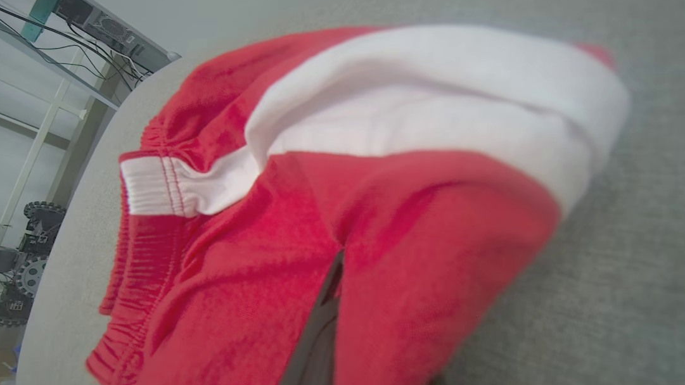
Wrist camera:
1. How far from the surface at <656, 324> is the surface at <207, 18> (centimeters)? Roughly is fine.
~75 cm
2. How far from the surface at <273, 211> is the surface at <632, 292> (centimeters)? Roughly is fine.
~11 cm
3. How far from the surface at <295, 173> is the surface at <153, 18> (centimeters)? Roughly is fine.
~75 cm
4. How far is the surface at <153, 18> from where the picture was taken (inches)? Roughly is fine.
~26 in
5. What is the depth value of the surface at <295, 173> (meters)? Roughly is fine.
~0.11 m
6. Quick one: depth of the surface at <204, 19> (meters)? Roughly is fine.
~0.63 m
